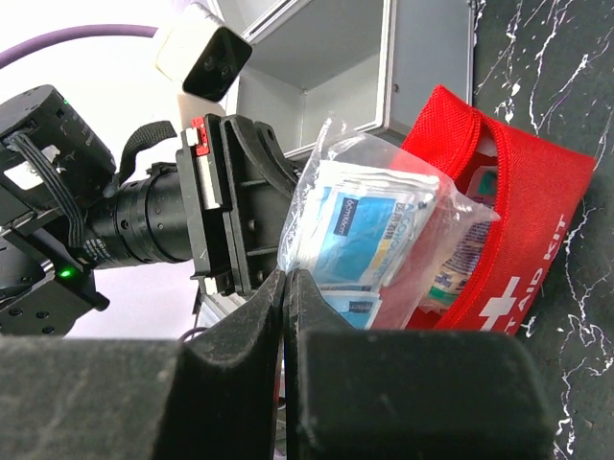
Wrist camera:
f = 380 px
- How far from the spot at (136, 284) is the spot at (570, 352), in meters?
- About 0.609 meters, straight-line.
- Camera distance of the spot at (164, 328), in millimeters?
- Roughly 695 millimeters.
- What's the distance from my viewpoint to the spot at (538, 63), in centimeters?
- Depth: 28.6 centimeters.
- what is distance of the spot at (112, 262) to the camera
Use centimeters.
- Somewhere near 24.4 centimeters.
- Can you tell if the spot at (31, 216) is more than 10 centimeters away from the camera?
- yes
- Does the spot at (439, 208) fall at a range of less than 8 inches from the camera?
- yes
